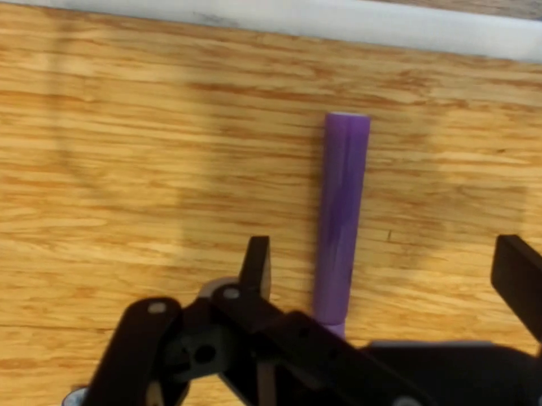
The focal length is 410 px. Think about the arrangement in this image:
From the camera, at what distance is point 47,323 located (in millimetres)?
198

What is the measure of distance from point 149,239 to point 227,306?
0.088 meters

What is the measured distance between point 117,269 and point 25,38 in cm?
9.9

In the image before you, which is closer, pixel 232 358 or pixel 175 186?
pixel 232 358

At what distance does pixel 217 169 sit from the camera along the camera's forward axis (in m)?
0.179

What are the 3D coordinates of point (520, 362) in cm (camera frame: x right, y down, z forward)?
(5.5, 3.5, 8.6)

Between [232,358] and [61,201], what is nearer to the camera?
[232,358]

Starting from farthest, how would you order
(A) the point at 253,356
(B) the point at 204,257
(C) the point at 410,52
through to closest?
(B) the point at 204,257 → (C) the point at 410,52 → (A) the point at 253,356

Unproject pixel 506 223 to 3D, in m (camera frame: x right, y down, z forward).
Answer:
(0.111, 0.010, 0.187)

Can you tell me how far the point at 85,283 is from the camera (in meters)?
0.192

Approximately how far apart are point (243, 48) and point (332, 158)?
0.056 metres

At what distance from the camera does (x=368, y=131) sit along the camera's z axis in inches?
6.48

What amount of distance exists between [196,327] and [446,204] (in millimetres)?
127

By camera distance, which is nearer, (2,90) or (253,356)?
(253,356)

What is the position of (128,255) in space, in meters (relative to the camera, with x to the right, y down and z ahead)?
(-0.063, 0.023, 0.189)

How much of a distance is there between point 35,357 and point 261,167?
0.139 m

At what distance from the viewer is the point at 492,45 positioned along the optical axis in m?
0.168

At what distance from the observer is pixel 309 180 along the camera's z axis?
18.0 cm

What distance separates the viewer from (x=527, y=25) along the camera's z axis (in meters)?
0.169

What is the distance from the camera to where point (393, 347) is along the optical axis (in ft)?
0.313

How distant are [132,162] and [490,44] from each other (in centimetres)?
15.8

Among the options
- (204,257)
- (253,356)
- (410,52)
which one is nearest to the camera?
(253,356)

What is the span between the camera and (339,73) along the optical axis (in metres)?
0.169
